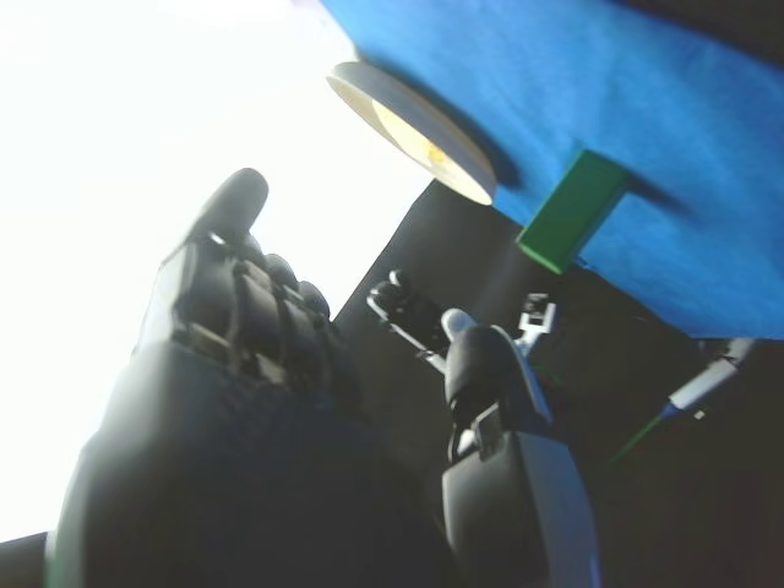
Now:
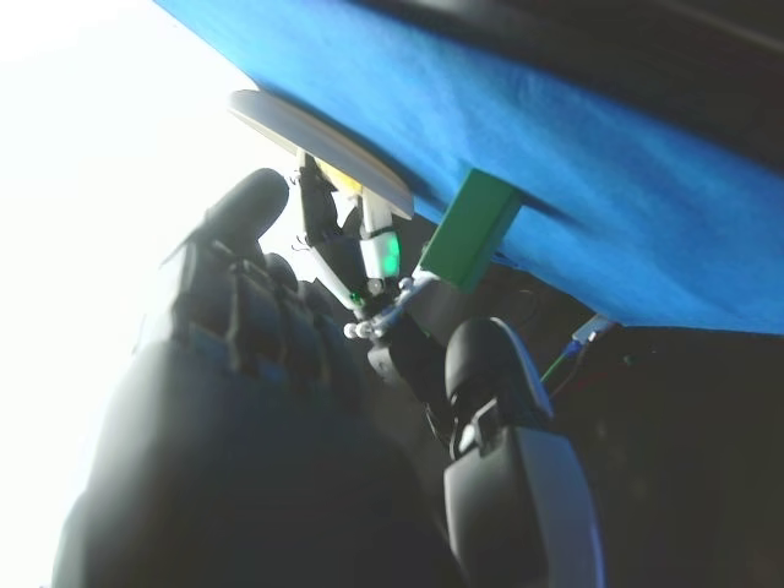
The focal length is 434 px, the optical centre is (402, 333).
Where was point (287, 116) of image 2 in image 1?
[391, 89]
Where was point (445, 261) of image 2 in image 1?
[546, 239]
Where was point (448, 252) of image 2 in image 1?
[551, 231]
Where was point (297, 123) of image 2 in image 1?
[400, 96]
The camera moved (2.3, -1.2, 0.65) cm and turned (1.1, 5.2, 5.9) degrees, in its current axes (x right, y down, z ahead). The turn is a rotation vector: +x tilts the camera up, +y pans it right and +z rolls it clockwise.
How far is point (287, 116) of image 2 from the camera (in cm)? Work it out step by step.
Match in image 1: (391, 89)
Lens distortion: too large to triangulate
Depth by eye: about 24.2 cm
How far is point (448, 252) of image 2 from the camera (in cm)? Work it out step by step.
Match in image 1: (551, 231)
Lens distortion: small
Without the rotation = (551, 231) rotated by (-1.1, -5.2, -5.9) degrees = (497, 230)
Disparity in x = 497 - 448 = 49 px
Pixels from centre = 497 - 402 = 95 px
Depth = (focal length * move right - pixels from centre * move ahead) / disparity = (434 * 2.3 - 95 * 0.65) / 49 = (998.2 - 61.75) / 49 = 936.45 / 49 = 19.1 cm
